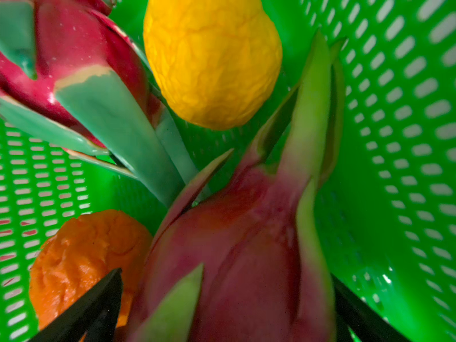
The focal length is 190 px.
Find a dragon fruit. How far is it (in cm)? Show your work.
Location: (63, 68)
Edges: (45, 139), (108, 18)
Apparent span = sqrt((108 - 45)^2 + (139 - 18)^2) = 136 px
Real span: about 7.3 cm
Depth = focal length * real span / apparent span = 190 * 7.3 / 136 = 10.2 cm
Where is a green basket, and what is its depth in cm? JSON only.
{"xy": [405, 209], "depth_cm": 8.8}
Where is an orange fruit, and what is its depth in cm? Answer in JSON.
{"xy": [103, 241], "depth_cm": 11.0}
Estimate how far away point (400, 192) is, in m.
0.087
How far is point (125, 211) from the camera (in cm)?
17.1
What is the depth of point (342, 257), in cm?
11.3
